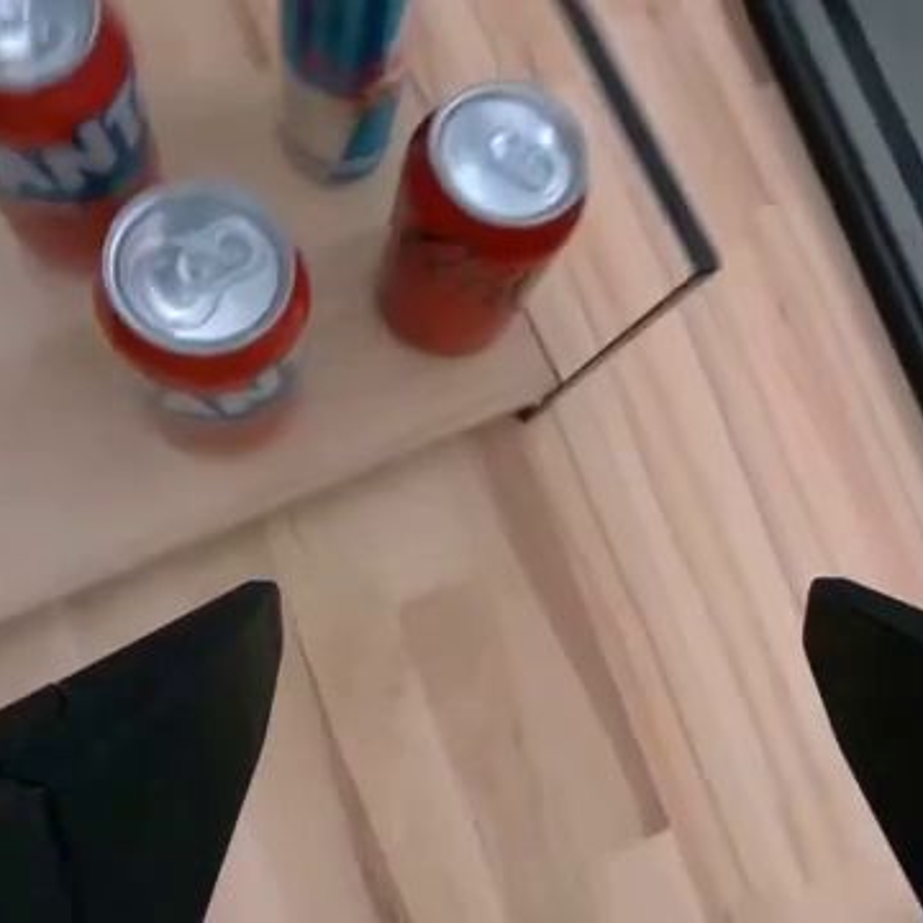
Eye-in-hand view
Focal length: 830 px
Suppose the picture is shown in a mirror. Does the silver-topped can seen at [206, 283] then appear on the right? Yes
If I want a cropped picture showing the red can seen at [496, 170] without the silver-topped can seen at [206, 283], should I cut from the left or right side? Left
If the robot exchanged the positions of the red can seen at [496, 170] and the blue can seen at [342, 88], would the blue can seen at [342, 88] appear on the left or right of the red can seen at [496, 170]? Right
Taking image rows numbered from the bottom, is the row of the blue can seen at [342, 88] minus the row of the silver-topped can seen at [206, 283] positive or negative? Positive
